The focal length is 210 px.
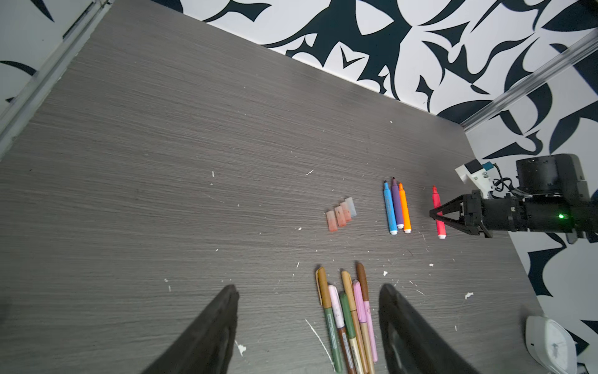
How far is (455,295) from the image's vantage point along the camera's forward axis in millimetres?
462

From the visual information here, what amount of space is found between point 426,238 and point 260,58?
58.8cm

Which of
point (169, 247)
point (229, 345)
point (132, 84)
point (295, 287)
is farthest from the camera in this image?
point (132, 84)

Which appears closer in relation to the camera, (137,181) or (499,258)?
(137,181)

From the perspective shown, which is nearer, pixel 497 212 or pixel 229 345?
pixel 229 345

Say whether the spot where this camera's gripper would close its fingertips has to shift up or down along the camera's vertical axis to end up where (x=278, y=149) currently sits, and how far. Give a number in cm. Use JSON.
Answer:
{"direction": "up", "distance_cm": 10.8}

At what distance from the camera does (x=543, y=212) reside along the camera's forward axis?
0.348 meters

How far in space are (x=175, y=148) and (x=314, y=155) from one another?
0.885 feet

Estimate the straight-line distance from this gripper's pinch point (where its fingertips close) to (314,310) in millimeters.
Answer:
283

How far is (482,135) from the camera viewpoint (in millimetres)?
821

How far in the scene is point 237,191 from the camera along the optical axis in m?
0.367

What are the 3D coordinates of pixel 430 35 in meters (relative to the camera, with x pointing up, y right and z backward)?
(0.374, 0.347, -0.584)

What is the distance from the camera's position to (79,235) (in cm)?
26.5

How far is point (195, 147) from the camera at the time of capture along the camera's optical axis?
372mm

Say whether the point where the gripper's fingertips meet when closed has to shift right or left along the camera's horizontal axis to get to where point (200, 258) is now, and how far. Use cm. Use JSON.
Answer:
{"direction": "left", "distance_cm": 15.4}

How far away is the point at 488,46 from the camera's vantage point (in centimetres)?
61.5

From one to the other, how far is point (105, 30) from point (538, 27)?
1.046m

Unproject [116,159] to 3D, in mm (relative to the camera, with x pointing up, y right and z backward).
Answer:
(27, -288, -316)

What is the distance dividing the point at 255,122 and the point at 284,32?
285mm

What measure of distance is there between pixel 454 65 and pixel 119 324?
0.945m

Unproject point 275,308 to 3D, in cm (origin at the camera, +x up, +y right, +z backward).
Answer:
(-18.3, -4.8, -31.5)

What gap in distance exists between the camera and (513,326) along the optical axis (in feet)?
1.609

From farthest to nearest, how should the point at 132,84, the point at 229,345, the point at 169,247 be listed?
the point at 132,84 > the point at 169,247 > the point at 229,345

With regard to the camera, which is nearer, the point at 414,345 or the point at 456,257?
the point at 414,345

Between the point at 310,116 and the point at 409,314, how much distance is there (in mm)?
485

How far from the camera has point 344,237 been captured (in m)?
0.413

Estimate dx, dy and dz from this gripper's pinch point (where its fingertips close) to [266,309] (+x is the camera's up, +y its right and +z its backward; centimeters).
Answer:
(-13.2, -5.9, -21.6)
